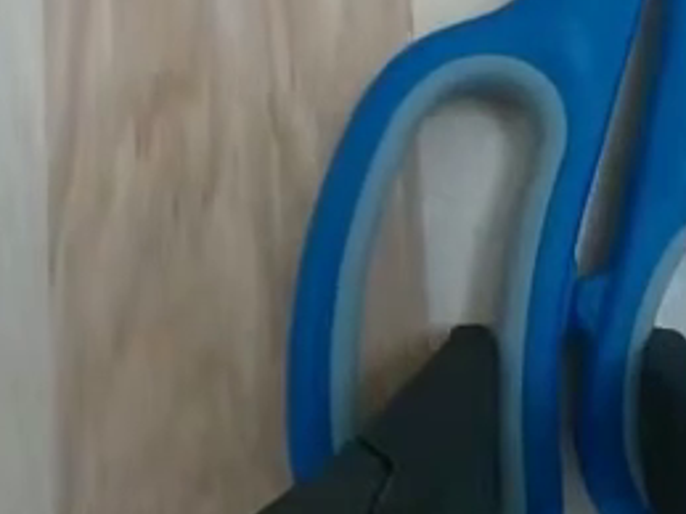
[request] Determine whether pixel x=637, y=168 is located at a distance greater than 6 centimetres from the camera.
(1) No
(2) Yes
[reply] 2
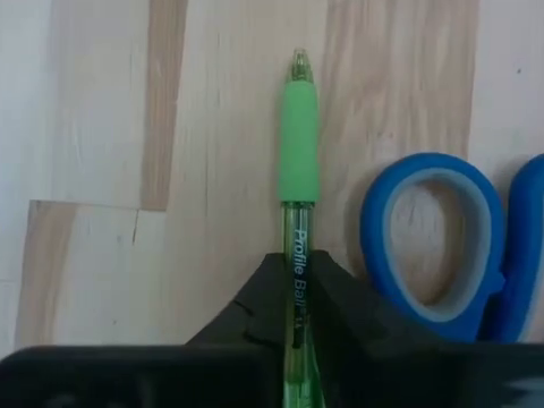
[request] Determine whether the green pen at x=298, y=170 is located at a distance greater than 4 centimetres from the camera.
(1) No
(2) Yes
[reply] 2
